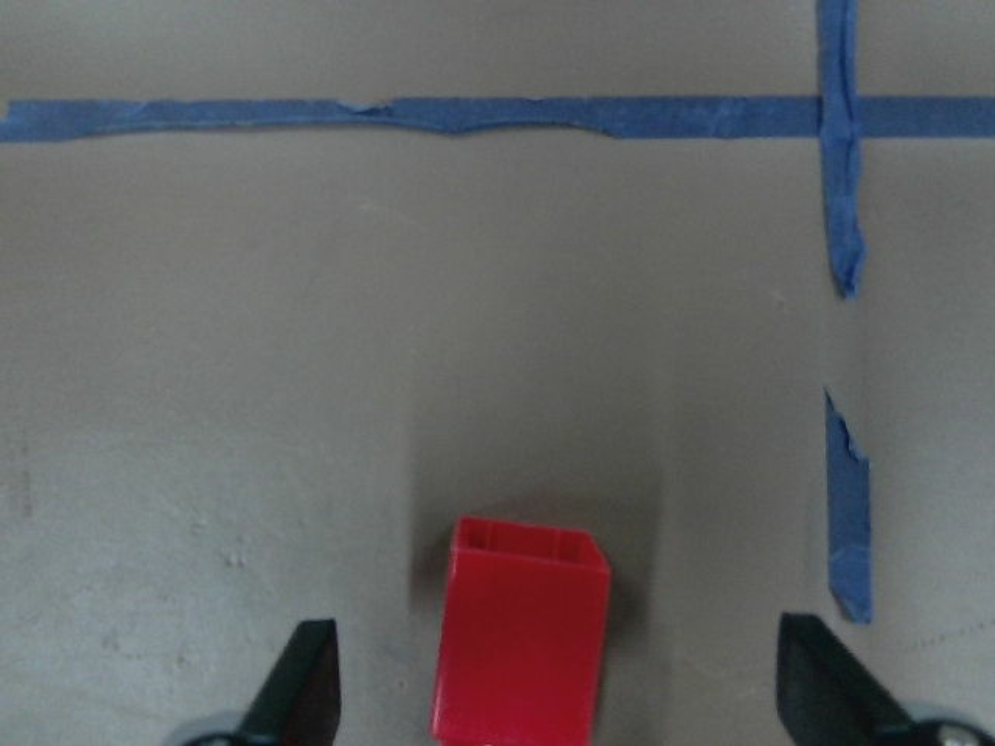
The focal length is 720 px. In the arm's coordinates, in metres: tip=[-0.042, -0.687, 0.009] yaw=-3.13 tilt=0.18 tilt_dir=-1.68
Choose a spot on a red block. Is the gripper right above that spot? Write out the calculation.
Red block: pixel (523, 647)
Where the gripper would land: (553, 633)
Error right in the image ≈ -0.008 m
Error up in the image ≈ 0.003 m
Image right, in the arm's axes = (cos(yaw), sin(yaw)) = (cos(-3.13), sin(-3.13)) = (-1.000, -0.012)
Image up, in the arm's axes = (-sin(yaw), cos(yaw)) = (0.012, -1.000)
Move = error right × image right + error up × image up = -0.008 × (-1.000, -0.012) + 0.003 × (0.012, -1.000) = (0.008, -0.003) m
Target = tip + move = (-0.042, -0.687) + (0.008, -0.003) = (-0.034, -0.690) m
Length of the move = √(0.008² + (-0.003)²) = 0.009 m
Lined up (within 0.02 m)? 0.009 < 0.02, so yes
